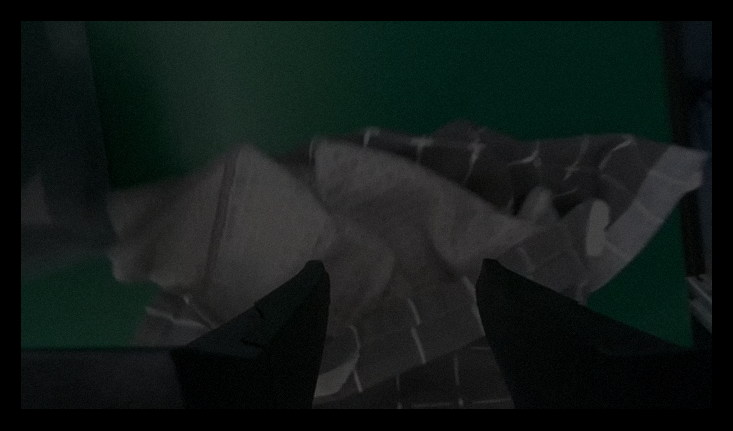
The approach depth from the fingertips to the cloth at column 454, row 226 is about 72 mm.
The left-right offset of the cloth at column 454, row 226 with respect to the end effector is 33 mm right.
